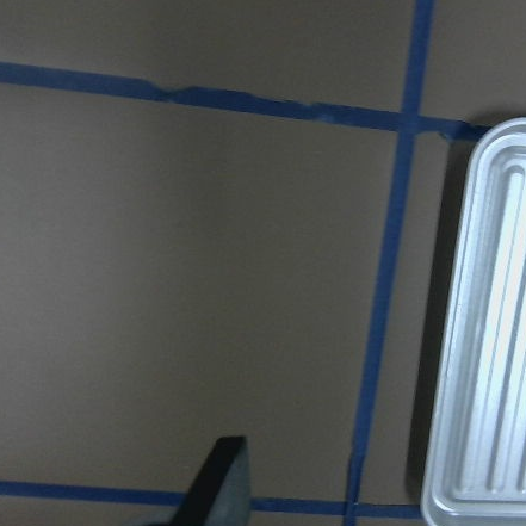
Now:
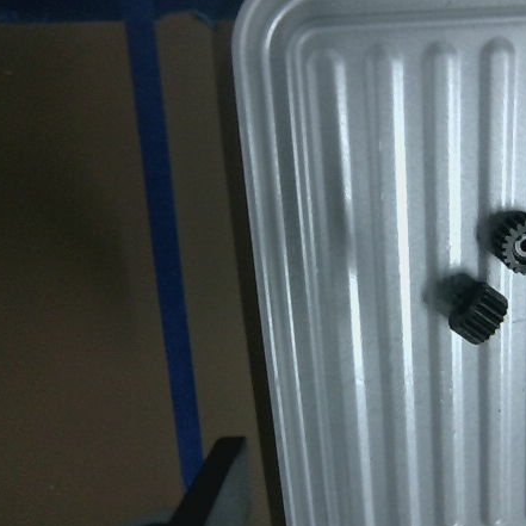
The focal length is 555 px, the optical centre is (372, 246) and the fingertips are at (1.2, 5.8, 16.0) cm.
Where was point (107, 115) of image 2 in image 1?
[372, 187]
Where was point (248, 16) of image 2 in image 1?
[484, 142]
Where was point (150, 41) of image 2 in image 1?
[410, 146]
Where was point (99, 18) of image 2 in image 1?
[382, 128]
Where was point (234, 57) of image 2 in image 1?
[468, 167]
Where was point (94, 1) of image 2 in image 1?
[382, 117]
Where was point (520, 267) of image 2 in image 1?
out of view
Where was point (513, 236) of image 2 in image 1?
out of view
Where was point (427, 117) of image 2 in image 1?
out of view
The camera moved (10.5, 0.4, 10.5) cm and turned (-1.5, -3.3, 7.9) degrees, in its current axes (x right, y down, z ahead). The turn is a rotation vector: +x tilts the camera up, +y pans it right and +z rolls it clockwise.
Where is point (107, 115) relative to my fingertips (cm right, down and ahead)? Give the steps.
Same point in image 1: (372, 187)
Lens distortion: small
Without the rotation = (372, 187) rotated by (1.5, 3.3, -7.9) degrees = (395, 171)
Parallax in x = 395 - 107 = 288 px
Pixels from centre = 395 - 372 = 23 px
Depth = (focal length * move right - pixels from centre * move ahead) / parallax = (555 * 10.5 - 23 * 10.5) / 288 = (5827.5 - 241.5) / 288 = 5586 / 288 = 19.4 cm
Right of the camera = (x - centre x) * depth / focal length = (107 - 372) * 19.4 / 555 = -9.3 cm
Down from the camera = (y - centre y) * depth / focal length = (115 - 246) * 19.4 / 555 = -4.6 cm
From the fingertips = (right, down, depth) - fingertips = (-9.3, -4.6, 19.4) - (1.2, 5.8, 16.0) = (-10.5, -10.4, 3.4) cm
Between the fingers? no
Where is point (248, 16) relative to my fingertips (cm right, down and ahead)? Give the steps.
Same point in image 1: (484, 142)
Lens distortion: small
Without the rotation = (484, 142) rotated by (1.5, 3.3, -7.9) degrees = (502, 109)
Parallax in x = 502 - 248 = 254 px
Pixels from centre = 502 - 372 = 130 px
Depth = (focal length * move right - pixels from centre * move ahead) / parallax = (555 * 10.5 - 130 * 10.5) / 254 = (5827.5 - 1365) / 254 = 4462.5 / 254 = 17.6 cm
Right of the camera = (x - centre x) * depth / focal length = (248 - 372) * 17.6 / 555 = -3.9 cm
Down from the camera = (y - centre y) * depth / focal length = (16 - 246) * 17.6 / 555 = -7.3 cm
From the fingertips = (right, down, depth) - fingertips = (-3.9, -7.3, 17.6) - (1.2, 5.8, 16.0) = (-5.1, -13.1, 1.6) cm
Between the fingers? no
